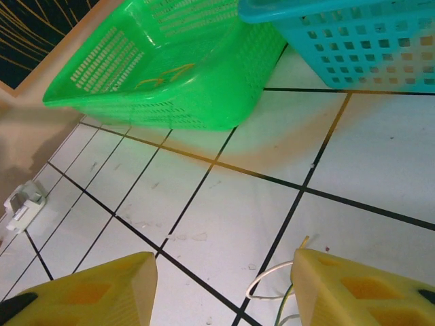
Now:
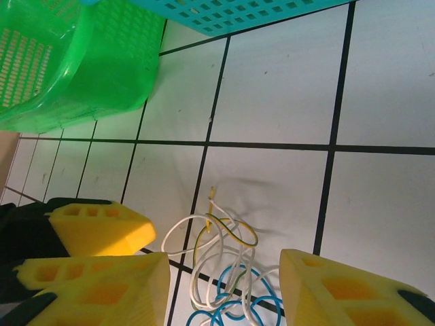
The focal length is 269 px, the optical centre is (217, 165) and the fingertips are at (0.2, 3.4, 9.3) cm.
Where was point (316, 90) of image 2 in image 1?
out of view
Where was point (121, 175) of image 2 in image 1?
[186, 190]
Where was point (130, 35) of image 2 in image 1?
[252, 62]
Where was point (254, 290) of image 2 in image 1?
out of view
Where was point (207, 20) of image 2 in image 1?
[344, 71]
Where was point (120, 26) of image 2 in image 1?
[249, 51]
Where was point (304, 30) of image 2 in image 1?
out of view
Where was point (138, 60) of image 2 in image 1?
[249, 86]
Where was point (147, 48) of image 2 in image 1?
[258, 79]
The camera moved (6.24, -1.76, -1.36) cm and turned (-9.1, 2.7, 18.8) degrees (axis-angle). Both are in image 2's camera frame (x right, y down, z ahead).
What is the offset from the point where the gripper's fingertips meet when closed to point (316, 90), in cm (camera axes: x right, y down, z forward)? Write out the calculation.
Same point in image 1: out of view, so can't triangulate
Depth by eye ≈ 17.4 cm
Right of the camera = (x - centre x) × depth / focal length = (316 - 217) × 17.4 / 269 = 6.4 cm
Down from the camera = (y - centre y) × depth / focal length = (90 - 165) × 17.4 / 269 = -4.9 cm
Offset = (right, down, depth) - fingertips = (6.4, -4.9, 17.4) - (0.2, 3.4, 9.3) = (6.2, -8.3, 8.1) cm
Between the fingers? no
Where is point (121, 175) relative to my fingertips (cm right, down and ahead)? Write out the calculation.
Same point in image 1: (186, 190)
Lens distortion: small
Corrected for the turn = (186, 190) rotated by (9.1, -2.7, -18.8) degrees = (176, 159)
Shift in x = 176 - 121 = 55 px
Pixels from centre = 176 - 217 = -41 px
Depth = (focal length × move right - pixels from centre × move ahead) / shift = (269 × 6.24 - (-41) × (-1.36)) / 55 = (1678.56 - 55.76) / 55 = 1622.8 / 55 = 29.5 cm
Right of the camera = (x - centre x) × depth / focal length = (121 - 217) × 29.5 / 269 = -10.5 cm
Down from the camera = (y - centre y) × depth / focal length = (175 - 165) × 29.5 / 269 = 1.1 cm
Offset = (right, down, depth) - fingertips = (-10.5, 1.1, 29.5) - (0.2, 3.4, 9.3) = (-10.7, -2.3, 20.2) cm
Between the fingers? no
